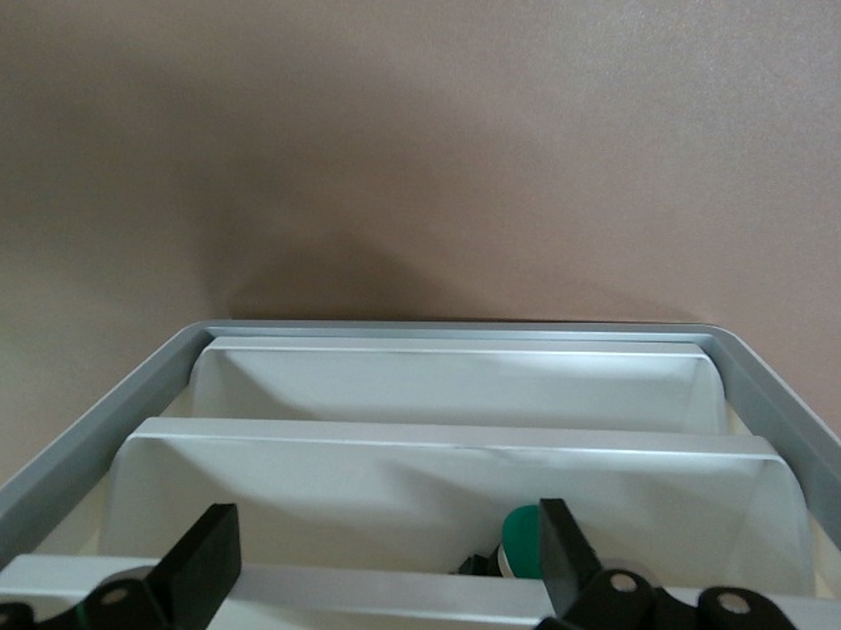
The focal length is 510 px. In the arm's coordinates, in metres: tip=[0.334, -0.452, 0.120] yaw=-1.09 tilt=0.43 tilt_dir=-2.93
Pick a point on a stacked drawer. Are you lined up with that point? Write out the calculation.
Stacked drawer: at (447, 453)
Spot straight below the gripper: (406, 449)
Offset right in the picture: about 0.016 m
Offset up in the picture: about 0.000 m
Picture right, in the arm's axes = (cos(yaw), sin(yaw)) = (cos(-1.09), sin(-1.09)) = (0.462, -0.887)
Picture up, in the arm's axes = (-sin(yaw), cos(yaw)) = (0.887, 0.462)
Move = offset right * picture right + offset up * picture up = 0.016 * (0.462, -0.887) + 0.000 * (0.887, 0.462) = (0.007, -0.014) m
Target = tip + move = (0.334, -0.452) + (0.007, -0.014) = (0.341, -0.466) m
Length of the move = sqrt(0.007^2 + (-0.014)^2) = 0.016 m
Lined up (within 0.02 m)? 0.016 < 0.02, so yes
